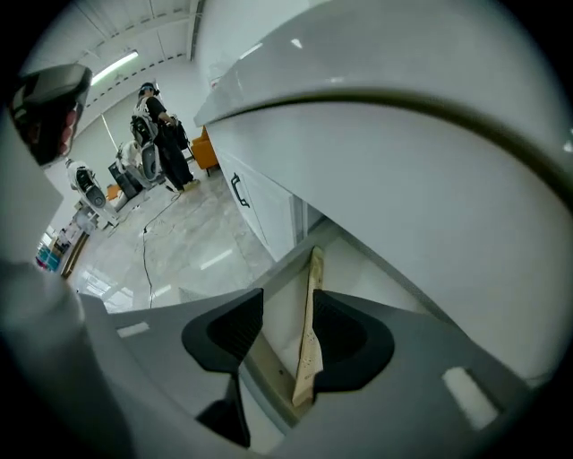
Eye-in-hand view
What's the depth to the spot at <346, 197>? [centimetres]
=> 9.0 centimetres.
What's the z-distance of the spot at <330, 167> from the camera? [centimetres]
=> 8.7 centimetres.
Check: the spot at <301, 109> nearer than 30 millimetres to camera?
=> No.
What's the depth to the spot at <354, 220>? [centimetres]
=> 9.4 centimetres.
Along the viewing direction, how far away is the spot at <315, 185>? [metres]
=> 0.113 metres.
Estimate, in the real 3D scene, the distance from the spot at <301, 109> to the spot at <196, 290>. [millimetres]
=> 963 millimetres.
